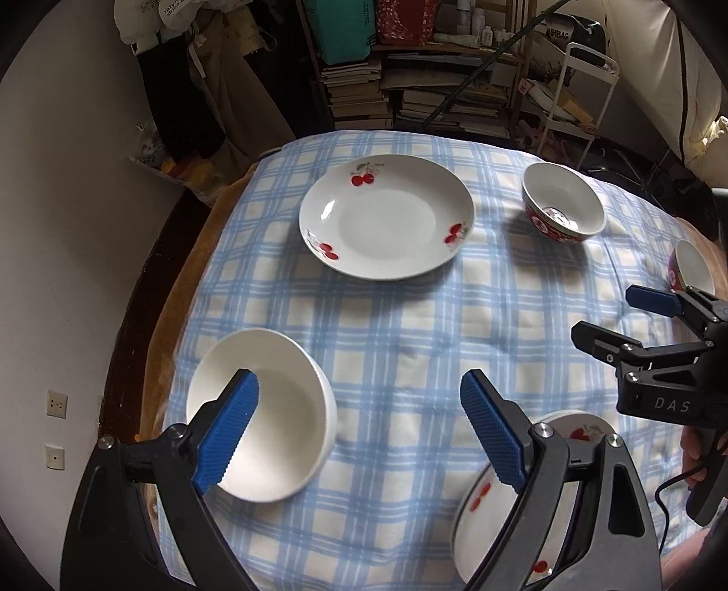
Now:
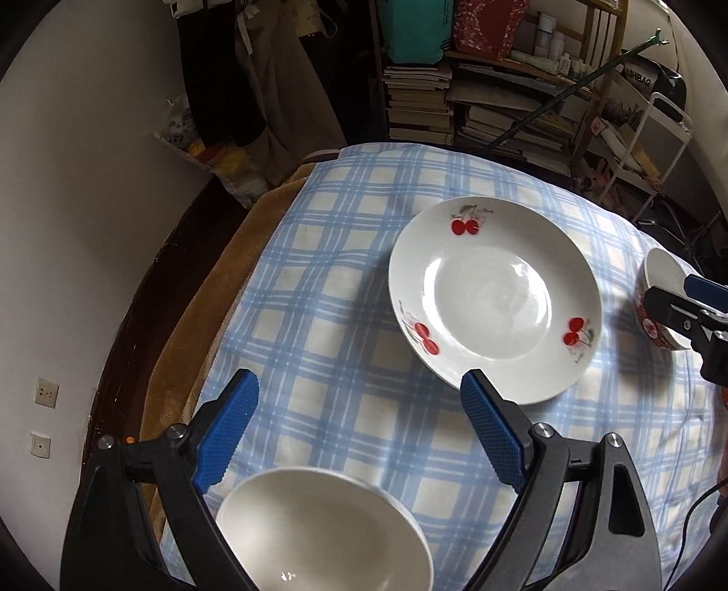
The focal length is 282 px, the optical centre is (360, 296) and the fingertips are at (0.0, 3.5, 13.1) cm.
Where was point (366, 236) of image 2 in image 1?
[293, 200]
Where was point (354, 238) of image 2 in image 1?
[285, 203]
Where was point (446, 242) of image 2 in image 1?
[348, 193]
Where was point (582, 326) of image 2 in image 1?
[460, 228]
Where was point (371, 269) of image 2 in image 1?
[295, 220]
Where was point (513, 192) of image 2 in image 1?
[407, 149]
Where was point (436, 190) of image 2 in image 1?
[344, 160]
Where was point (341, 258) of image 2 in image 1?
[276, 217]
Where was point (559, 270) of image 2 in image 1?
[441, 195]
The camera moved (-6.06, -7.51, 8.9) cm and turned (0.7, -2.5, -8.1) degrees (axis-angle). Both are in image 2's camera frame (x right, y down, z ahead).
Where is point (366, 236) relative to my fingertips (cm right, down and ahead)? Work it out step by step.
Match in image 1: (293, 200)
Lens distortion: too large to triangulate
Depth by eye ≈ 26.5 cm
Right of the camera = (x - centre x) × depth / focal length = (366 - 360) × 26.5 / 282 = 0.6 cm
Down from the camera = (y - centre y) × depth / focal length = (236 - 296) × 26.5 / 282 = -5.6 cm
Offset = (right, down, depth) - fingertips = (0.6, -5.6, 26.5) - (0.0, 3.5, 13.1) = (0.6, -9.1, 13.4) cm
Between the fingers? no
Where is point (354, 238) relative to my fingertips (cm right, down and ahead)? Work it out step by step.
Match in image 1: (285, 203)
Lens distortion: too large to triangulate
Depth by eye ≈ 26.7 cm
Right of the camera = (x - centre x) × depth / focal length = (354 - 360) × 26.7 / 282 = -0.6 cm
Down from the camera = (y - centre y) × depth / focal length = (238 - 296) × 26.7 / 282 = -5.5 cm
Offset = (right, down, depth) - fingertips = (-0.6, -5.5, 26.7) - (0.0, 3.5, 13.1) = (-0.6, -9.0, 13.6) cm
Between the fingers? no
